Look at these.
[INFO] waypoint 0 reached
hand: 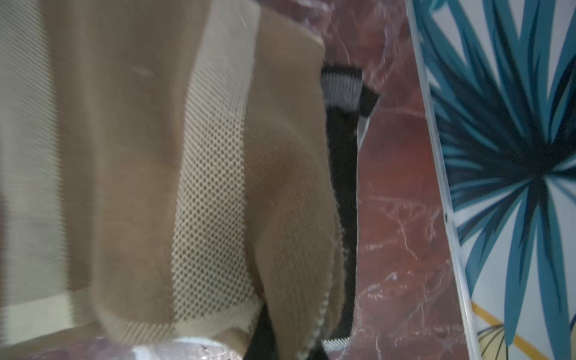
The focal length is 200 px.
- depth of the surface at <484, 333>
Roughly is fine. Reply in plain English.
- About 26 centimetres.
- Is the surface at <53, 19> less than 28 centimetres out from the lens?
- Yes.
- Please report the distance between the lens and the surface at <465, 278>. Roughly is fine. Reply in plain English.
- About 27 centimetres from the camera.
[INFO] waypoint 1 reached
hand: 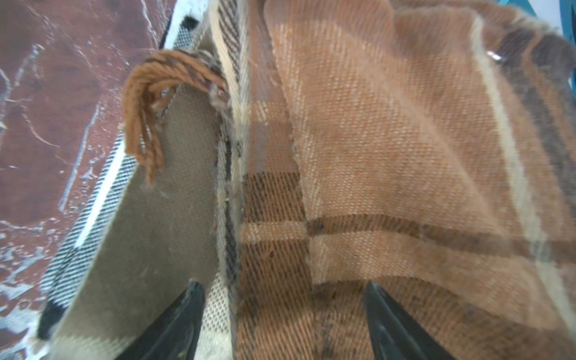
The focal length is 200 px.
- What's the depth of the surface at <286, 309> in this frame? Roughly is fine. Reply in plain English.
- It's about 9 centimetres away.
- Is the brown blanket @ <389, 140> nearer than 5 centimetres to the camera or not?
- No.
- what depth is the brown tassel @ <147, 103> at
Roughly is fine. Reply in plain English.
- Roughly 9 centimetres from the viewpoint.
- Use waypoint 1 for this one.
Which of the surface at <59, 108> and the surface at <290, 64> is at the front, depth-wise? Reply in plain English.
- The surface at <290, 64> is closest.
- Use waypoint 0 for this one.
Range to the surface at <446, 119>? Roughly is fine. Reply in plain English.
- It's about 27 centimetres away.
